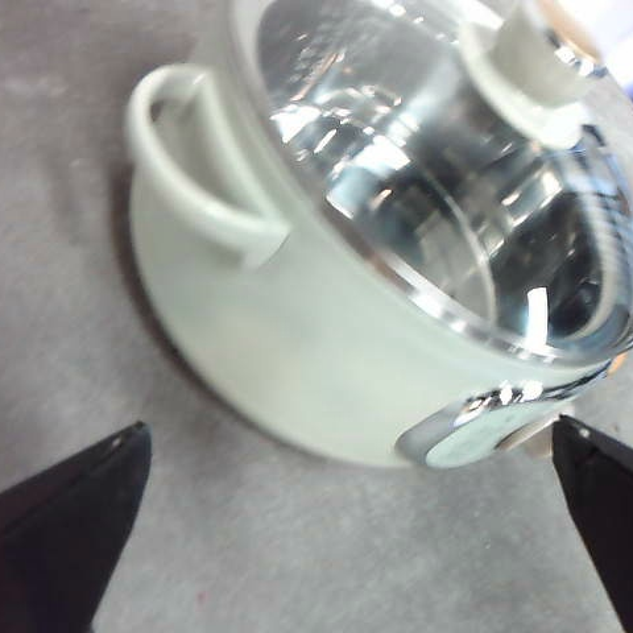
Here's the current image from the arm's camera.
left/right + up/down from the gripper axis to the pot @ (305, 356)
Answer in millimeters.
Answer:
18 mm to the left and 23 mm down
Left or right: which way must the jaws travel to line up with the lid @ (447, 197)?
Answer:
right
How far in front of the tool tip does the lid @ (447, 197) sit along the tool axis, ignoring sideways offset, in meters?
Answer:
0.283 m
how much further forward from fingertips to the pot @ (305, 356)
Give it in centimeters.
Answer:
9.5 cm
